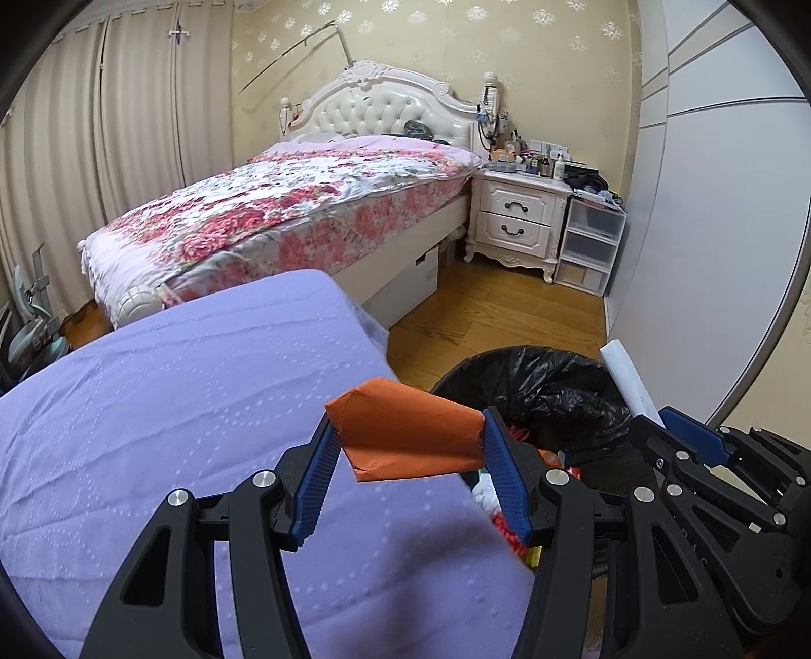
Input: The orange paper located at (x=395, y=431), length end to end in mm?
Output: ~54 millimetres
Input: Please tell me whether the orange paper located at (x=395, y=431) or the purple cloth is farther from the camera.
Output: the purple cloth
